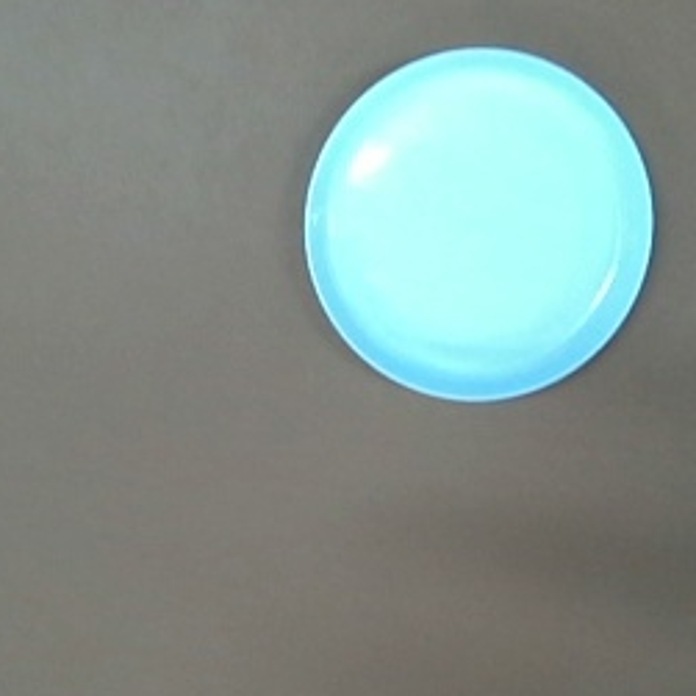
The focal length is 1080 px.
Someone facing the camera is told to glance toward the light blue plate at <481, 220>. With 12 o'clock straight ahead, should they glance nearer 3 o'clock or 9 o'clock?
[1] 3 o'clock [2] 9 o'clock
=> 2
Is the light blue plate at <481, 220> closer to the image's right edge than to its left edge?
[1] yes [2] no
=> 1
